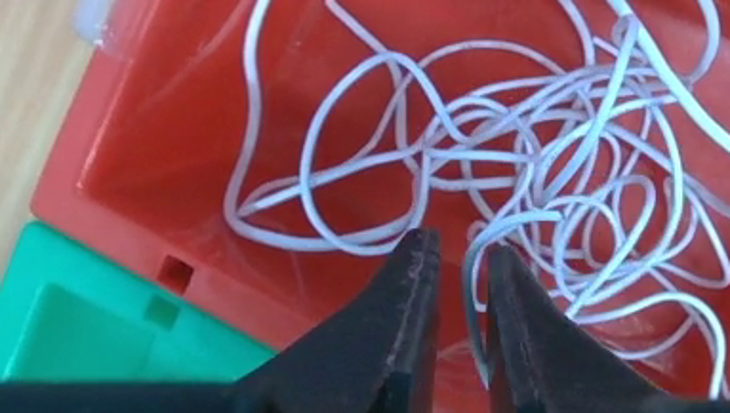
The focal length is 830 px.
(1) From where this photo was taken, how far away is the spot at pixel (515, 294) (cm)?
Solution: Somewhere near 11.0 centimeters.
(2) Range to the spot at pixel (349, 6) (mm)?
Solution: It's 229 millimeters away.
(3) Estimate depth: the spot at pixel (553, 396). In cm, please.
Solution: Its depth is about 7.7 centimeters.
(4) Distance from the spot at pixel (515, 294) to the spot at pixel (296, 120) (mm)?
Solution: About 136 millimeters apart.
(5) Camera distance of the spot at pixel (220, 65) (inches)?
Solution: Maybe 7.8 inches.
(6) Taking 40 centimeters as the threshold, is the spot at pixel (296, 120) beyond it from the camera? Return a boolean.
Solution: false
